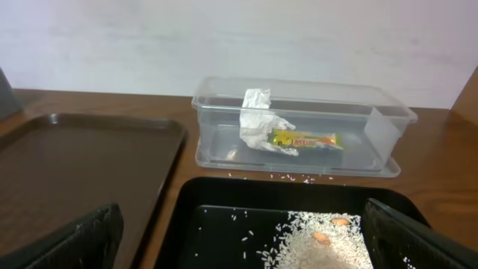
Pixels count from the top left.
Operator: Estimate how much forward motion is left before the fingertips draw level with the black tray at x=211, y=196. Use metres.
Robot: Something like 0.17m.
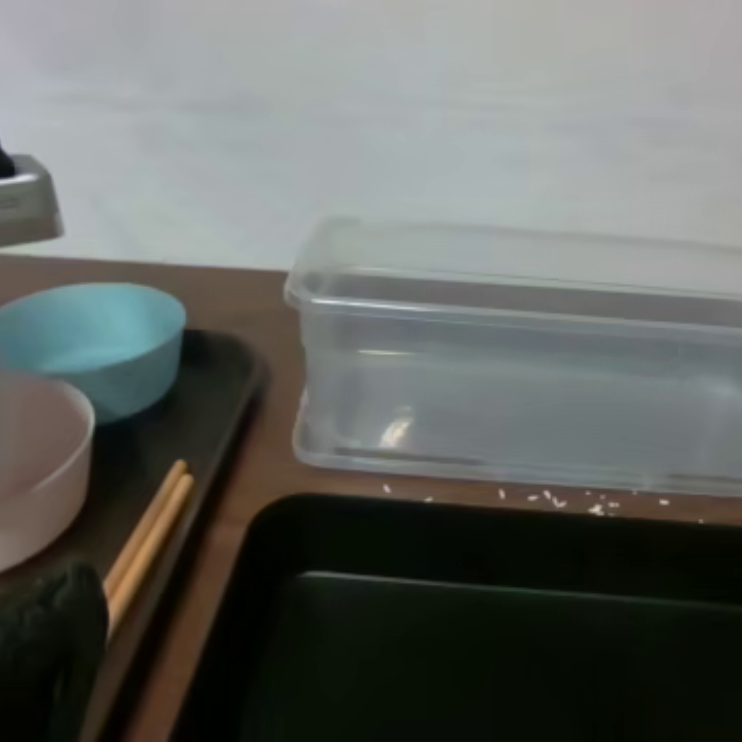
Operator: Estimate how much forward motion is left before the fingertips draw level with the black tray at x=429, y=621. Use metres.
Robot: Something like 0.15m.
